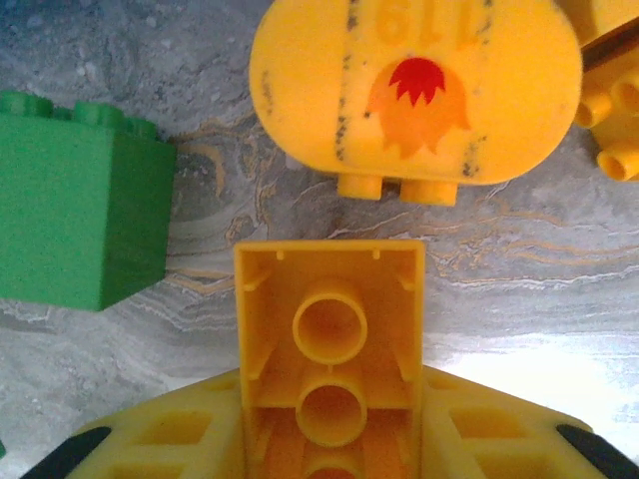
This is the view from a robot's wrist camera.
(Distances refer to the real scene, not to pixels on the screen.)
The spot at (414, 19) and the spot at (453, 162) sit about 2.7 centimeters from each other.
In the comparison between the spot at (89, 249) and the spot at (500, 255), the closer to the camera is the spot at (89, 249).
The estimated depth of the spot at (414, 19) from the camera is 7.2 centimeters.
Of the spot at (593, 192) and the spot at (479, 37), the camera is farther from the spot at (593, 192).
